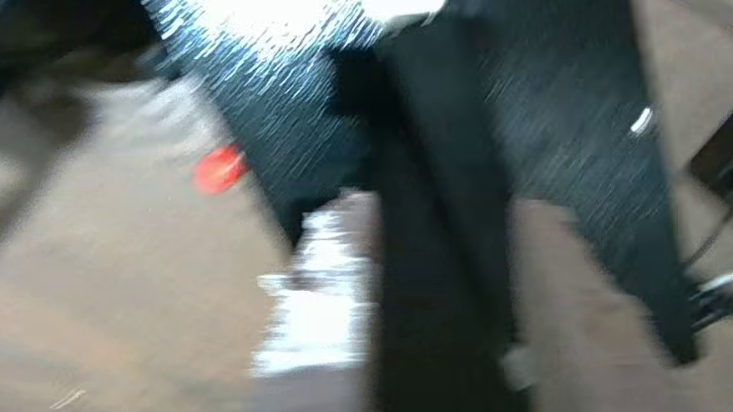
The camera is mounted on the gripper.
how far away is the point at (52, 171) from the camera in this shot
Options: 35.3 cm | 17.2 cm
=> 35.3 cm
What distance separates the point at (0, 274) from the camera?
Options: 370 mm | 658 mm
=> 370 mm
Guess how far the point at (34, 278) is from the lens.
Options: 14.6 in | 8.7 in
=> 14.6 in
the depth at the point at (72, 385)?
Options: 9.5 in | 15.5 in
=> 15.5 in
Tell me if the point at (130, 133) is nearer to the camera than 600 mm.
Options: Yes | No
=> Yes
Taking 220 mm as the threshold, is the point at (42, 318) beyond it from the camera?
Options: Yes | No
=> Yes
